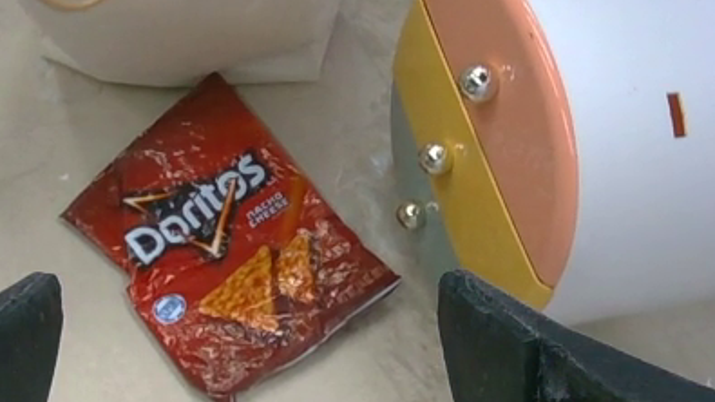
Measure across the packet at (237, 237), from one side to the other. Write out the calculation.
True span ≈ 16.7 cm
Edges: (143, 321), (305, 178)
Span in the image = sqrt((305 - 143)^2 + (321 - 178)^2) = 216 px
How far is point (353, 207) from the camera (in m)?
0.587
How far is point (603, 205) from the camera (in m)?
0.338
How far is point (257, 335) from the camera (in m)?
0.505
